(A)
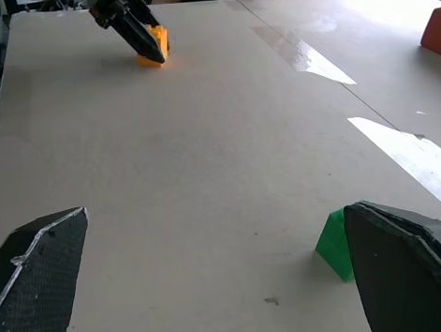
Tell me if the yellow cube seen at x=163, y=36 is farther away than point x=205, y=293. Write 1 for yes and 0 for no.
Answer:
1
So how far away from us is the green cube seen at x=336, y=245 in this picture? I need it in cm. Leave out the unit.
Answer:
23.3
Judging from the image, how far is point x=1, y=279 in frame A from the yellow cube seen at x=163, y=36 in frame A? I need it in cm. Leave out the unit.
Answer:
42.5
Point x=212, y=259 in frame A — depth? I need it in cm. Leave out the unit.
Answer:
23.4
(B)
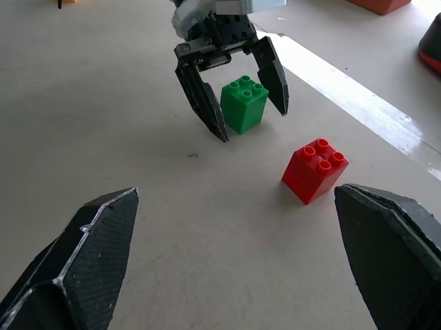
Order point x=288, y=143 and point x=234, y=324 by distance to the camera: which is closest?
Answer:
point x=234, y=324
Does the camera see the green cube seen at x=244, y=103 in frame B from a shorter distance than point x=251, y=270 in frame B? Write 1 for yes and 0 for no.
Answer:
0
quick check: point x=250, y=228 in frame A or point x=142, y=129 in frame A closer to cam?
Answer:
point x=250, y=228 in frame A
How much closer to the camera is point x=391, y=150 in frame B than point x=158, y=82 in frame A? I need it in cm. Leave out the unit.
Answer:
14.7
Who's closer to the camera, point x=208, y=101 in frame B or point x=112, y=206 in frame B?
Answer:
point x=112, y=206 in frame B
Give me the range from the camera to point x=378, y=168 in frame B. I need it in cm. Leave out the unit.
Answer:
24.8
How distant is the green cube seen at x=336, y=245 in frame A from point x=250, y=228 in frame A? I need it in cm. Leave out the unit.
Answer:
5.6
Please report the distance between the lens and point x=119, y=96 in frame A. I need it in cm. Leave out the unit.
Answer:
38.3
